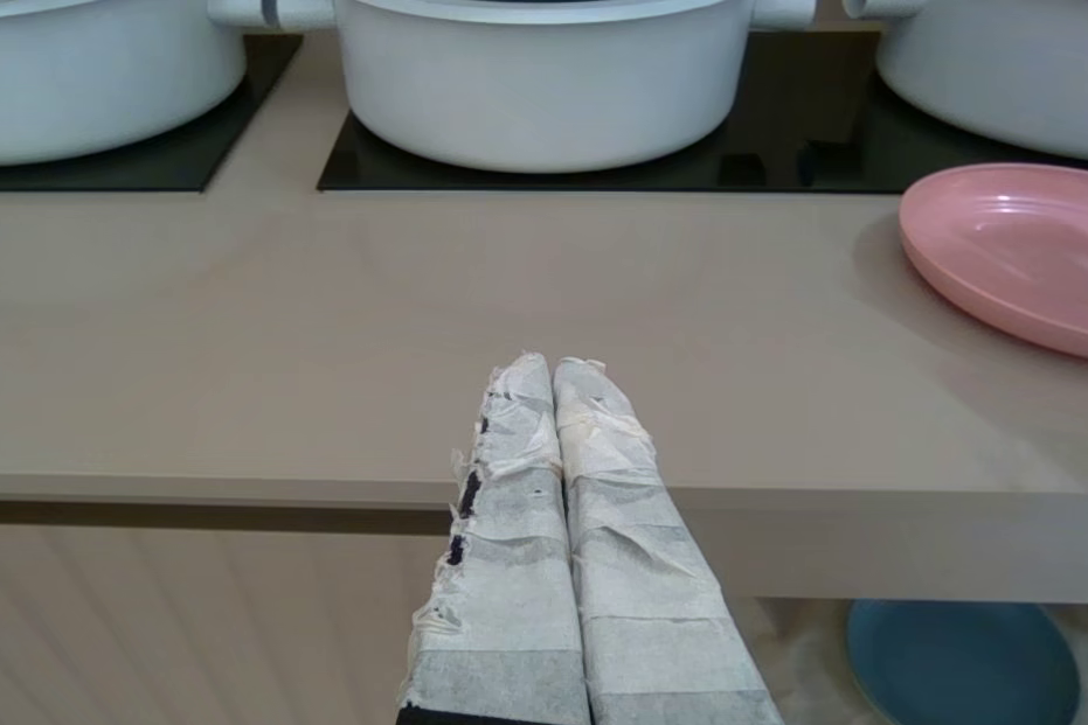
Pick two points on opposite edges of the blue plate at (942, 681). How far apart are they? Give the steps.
True size ≈ 18.4 cm
Edge pixels: (857, 680), (1080, 685)
Size in pixels = √((1080 - 857)² + (685 - 680)²) = 223 px
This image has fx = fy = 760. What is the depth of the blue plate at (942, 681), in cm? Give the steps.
Distance from the camera = focal length · true size / size in pixels = 760 · 18.4 / 223 = 62.7 cm
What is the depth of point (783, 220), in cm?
46.9
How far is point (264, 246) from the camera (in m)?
0.443
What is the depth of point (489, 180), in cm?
50.3
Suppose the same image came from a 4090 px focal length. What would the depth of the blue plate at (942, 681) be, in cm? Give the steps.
Distance from the camera = focal length · true size / size in pixels = 4090 · 18.4 / 223 = 337.5 cm
